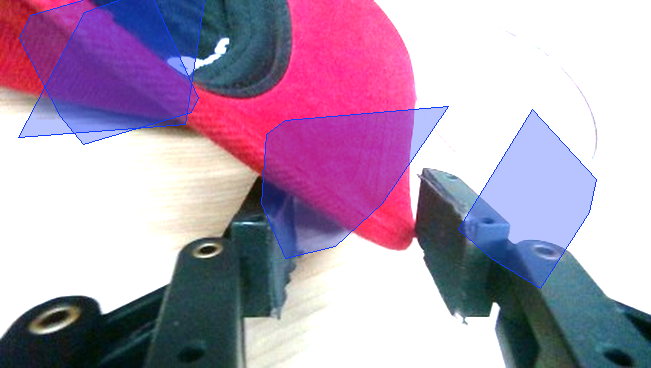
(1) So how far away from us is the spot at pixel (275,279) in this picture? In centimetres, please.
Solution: About 7.9 centimeters.
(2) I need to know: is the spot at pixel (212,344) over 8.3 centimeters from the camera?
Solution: No.
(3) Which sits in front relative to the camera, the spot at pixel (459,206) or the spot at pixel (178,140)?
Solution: The spot at pixel (459,206).
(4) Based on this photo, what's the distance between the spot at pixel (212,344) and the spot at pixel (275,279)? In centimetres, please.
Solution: About 3.0 centimeters.
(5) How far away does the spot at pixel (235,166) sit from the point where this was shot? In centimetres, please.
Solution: About 14.8 centimeters.
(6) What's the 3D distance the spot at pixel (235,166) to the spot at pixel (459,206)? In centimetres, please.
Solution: About 10.0 centimeters.
